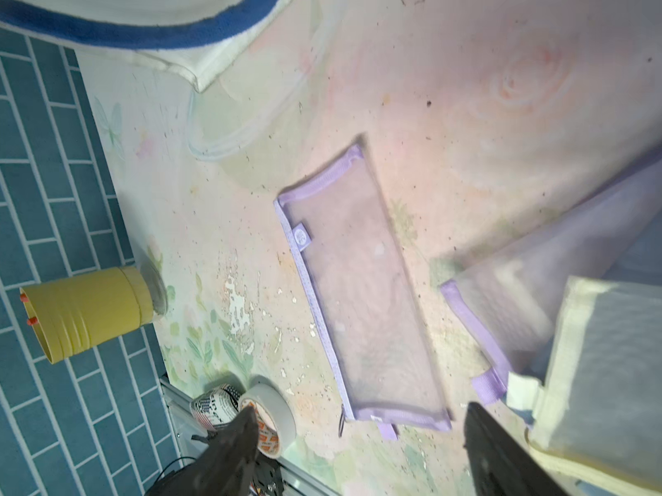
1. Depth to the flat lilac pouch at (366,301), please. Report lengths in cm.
Roughly 25.4 centimeters from the viewpoint.
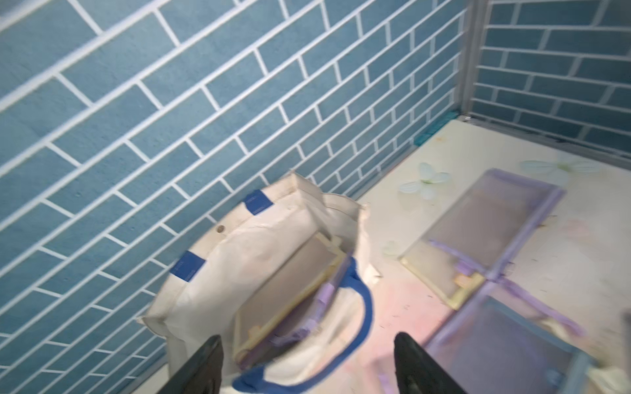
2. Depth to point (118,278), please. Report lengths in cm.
Roughly 39.6 centimeters from the viewpoint.
